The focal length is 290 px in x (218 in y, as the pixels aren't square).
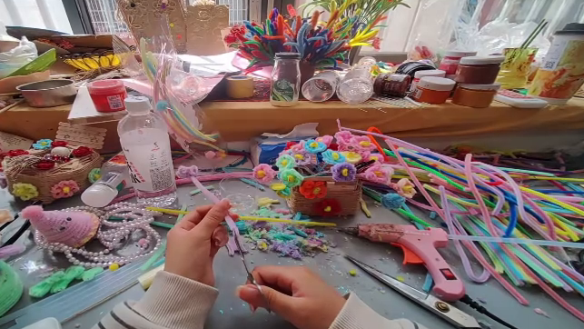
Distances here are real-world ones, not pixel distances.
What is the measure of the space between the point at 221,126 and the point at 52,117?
335 millimetres

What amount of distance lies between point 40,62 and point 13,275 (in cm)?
56.7

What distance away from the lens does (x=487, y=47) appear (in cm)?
103.9

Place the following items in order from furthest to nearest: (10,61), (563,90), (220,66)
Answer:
(220,66) > (563,90) > (10,61)

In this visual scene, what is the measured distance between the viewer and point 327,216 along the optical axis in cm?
44.5

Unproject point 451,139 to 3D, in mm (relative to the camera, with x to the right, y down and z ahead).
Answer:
(345, -77, 704)

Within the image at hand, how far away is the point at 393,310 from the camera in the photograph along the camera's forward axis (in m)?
0.329

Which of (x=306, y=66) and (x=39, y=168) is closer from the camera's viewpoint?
(x=39, y=168)

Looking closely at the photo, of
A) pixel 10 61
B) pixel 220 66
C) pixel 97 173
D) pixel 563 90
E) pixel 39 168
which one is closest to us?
pixel 39 168

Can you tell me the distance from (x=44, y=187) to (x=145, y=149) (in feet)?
0.616

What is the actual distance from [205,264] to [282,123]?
0.366 meters

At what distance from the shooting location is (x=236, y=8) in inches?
37.29

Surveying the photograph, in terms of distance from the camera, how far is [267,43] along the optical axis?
0.565 meters

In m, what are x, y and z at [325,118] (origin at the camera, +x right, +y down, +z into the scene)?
(0.061, -0.119, 0.568)

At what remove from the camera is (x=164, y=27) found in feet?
2.974

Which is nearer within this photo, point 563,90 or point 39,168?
point 39,168

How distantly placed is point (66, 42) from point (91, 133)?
1.872ft

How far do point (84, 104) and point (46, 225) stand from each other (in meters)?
0.303

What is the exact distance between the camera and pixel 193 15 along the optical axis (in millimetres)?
909

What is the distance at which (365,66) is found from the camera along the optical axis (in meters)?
0.788

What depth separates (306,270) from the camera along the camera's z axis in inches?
10.82

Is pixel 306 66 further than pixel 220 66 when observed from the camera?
No

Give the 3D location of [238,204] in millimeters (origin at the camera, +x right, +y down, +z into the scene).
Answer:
(-88, 84, 461)
